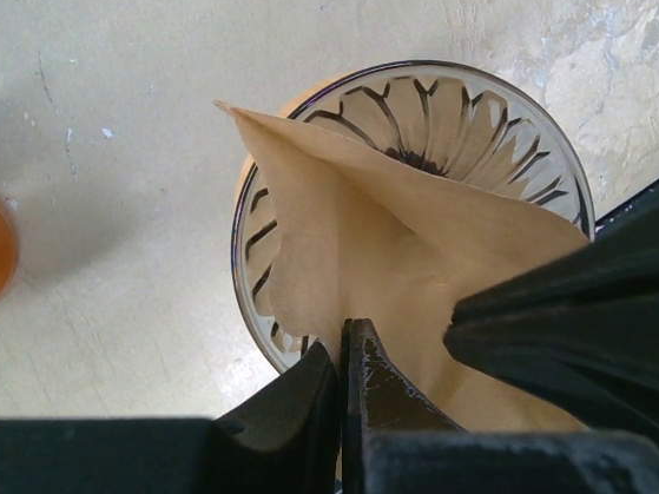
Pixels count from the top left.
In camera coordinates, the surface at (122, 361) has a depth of 35.1 cm.
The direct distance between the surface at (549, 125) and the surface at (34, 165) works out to 30.1 cm.
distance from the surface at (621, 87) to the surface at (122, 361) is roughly 39.4 cm
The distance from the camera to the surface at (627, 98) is 34.2 cm.
